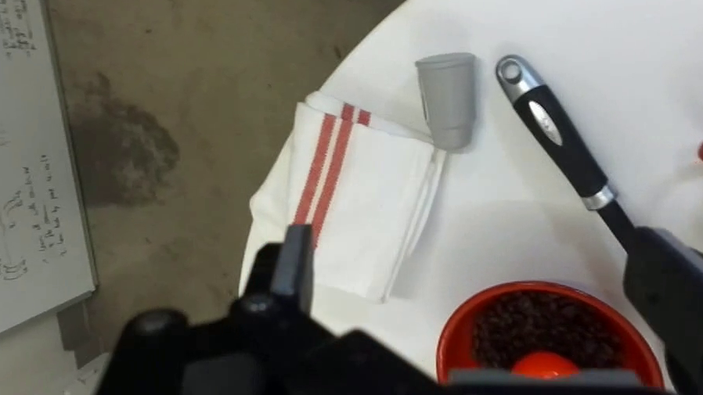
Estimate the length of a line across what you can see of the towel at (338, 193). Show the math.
Real size ≈ 14.4 cm
Edges: (277, 163), (419, 233)
Apparent size = √((419 - 277)² + (233 - 163)²) = 158 px
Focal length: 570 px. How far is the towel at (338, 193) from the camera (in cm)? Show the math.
Distance from the camera = focal length × real size / apparent size = 570 × 14.4 / 158 = 51.9 cm
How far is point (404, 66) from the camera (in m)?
0.48
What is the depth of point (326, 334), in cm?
10.4
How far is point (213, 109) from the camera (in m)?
1.51
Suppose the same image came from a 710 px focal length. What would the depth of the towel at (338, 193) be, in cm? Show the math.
Distance from the camera = focal length × real size / apparent size = 710 × 14.4 / 158 = 64.7 cm
